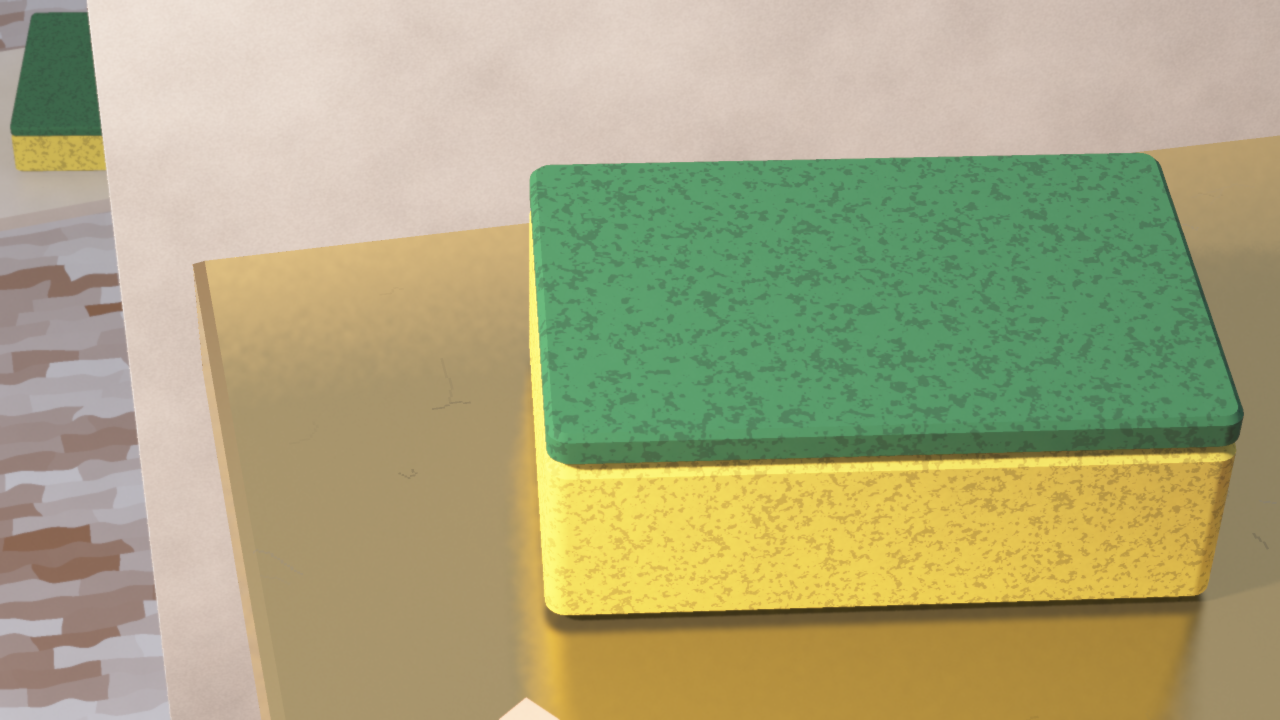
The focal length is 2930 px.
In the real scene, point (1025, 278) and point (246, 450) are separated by 126 millimeters, point to point.
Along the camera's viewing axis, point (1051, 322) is 437 millimeters out.
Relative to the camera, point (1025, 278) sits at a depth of 445 millimeters.
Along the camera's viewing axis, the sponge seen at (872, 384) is 425 millimeters out.
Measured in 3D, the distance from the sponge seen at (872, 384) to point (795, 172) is 52 millimeters.
